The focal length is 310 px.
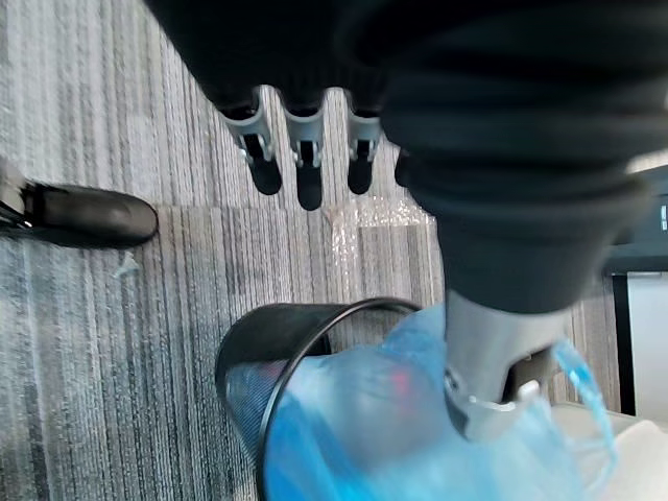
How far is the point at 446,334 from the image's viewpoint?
7.4 cm

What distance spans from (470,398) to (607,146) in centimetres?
5.8

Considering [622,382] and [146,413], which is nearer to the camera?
[146,413]

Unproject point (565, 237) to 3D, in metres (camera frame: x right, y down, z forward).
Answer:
(0.034, -0.003, 0.049)

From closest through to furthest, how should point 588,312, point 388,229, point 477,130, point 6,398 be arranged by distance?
1. point 477,130
2. point 6,398
3. point 388,229
4. point 588,312

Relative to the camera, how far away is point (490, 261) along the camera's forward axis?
0.055 meters

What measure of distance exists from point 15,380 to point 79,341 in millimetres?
64

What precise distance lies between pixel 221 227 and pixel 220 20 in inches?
16.21

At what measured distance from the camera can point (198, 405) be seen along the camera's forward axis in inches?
16.18

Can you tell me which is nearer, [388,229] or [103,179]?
[103,179]

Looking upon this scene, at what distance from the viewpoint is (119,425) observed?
0.368m

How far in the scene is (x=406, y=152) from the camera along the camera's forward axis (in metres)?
0.060

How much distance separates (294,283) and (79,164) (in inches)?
11.82

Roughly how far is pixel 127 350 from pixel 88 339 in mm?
41

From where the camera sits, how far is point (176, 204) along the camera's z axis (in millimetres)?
415

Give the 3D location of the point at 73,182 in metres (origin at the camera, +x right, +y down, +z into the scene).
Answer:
(-0.309, -0.088, 0.363)

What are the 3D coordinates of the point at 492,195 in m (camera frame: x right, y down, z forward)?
(0.024, -0.010, 0.050)

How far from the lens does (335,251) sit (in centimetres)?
53.2

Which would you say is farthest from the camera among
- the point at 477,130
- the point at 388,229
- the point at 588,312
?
the point at 588,312

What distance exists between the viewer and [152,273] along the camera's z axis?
0.396 metres

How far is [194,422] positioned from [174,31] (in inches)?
18.07

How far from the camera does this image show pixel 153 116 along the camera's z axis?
40.7 cm

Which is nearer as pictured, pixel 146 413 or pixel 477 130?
pixel 477 130
